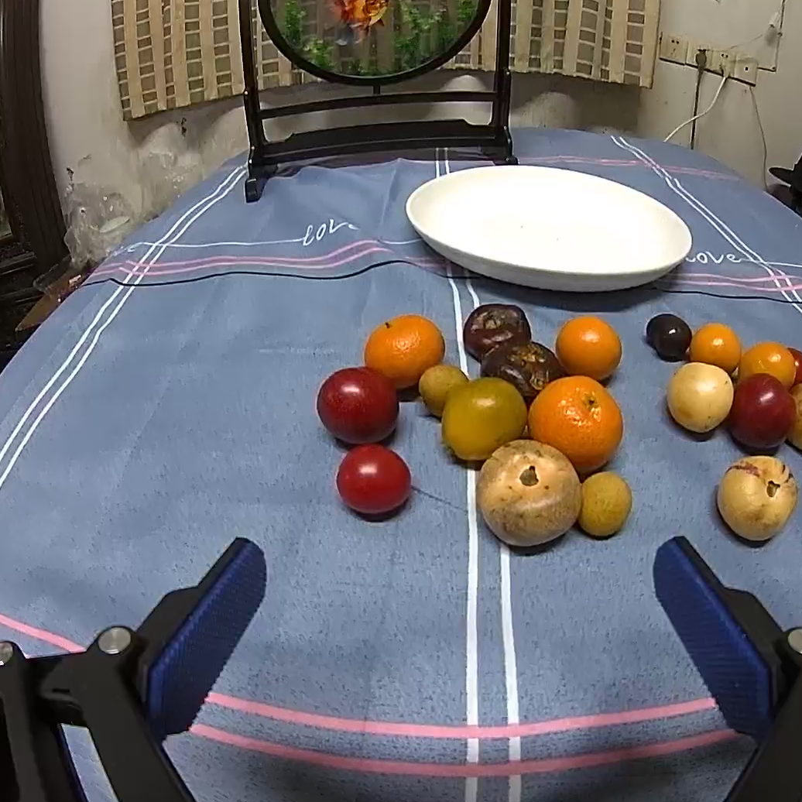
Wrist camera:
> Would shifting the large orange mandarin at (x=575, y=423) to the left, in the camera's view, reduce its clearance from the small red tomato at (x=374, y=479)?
Yes
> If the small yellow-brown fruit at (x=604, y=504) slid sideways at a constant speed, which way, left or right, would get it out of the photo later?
Left
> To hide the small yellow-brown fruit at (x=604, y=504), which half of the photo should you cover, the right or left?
Right
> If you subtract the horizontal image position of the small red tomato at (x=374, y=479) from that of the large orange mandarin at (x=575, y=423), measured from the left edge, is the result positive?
Yes
